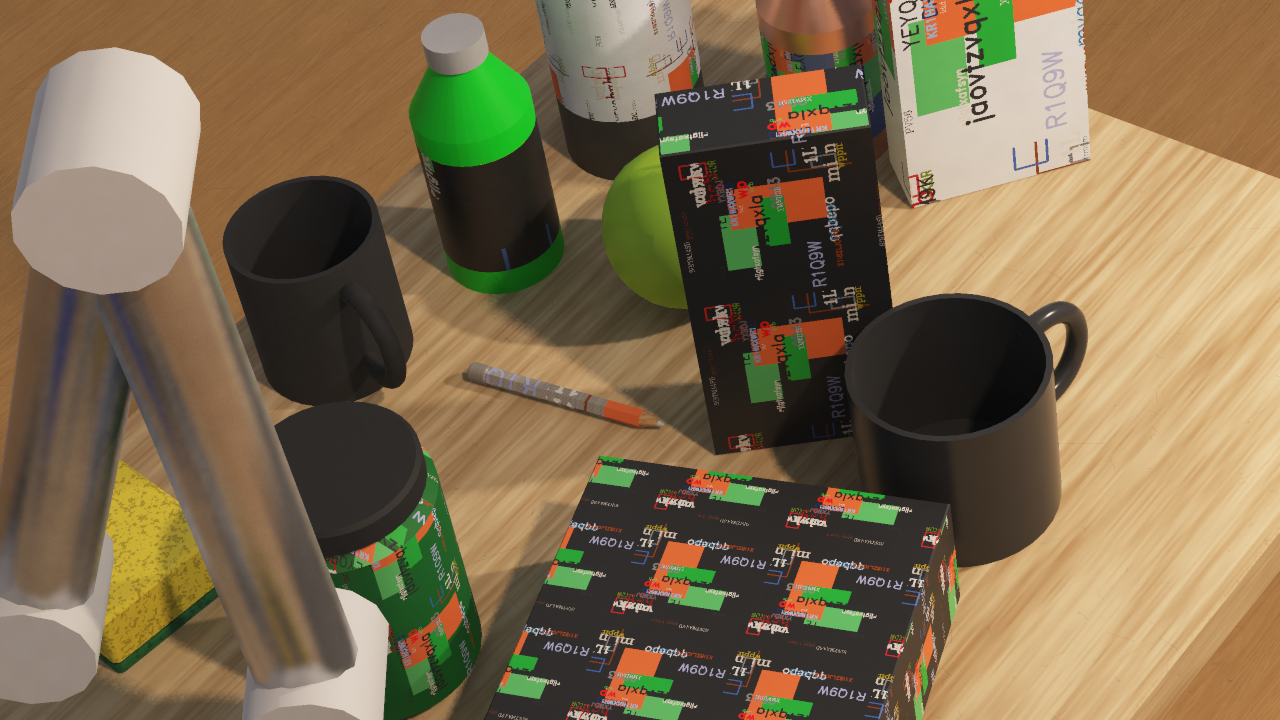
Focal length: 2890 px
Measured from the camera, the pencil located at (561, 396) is 1.37 m away.
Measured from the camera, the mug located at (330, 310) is 1.36 m away.
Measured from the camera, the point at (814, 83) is 1.23 m away.
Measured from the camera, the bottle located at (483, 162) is 1.38 m away.
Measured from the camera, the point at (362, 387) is 1.39 m away.
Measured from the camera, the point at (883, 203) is 1.44 m away.
